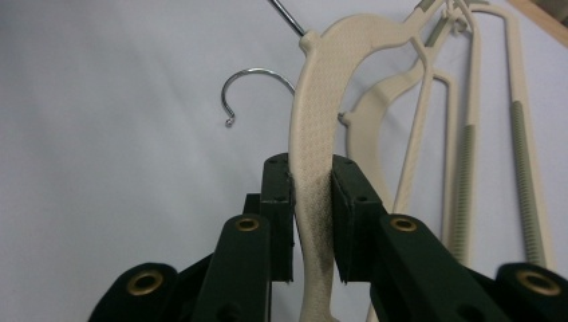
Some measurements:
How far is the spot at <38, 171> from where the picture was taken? About 0.139 metres
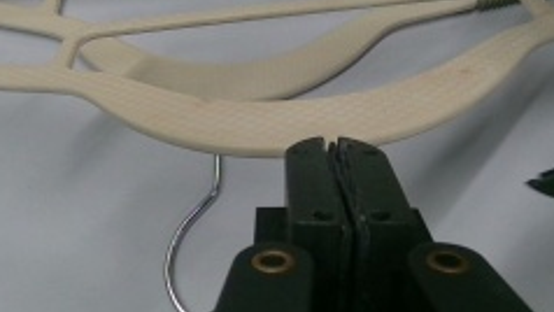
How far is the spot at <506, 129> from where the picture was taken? About 0.180 metres
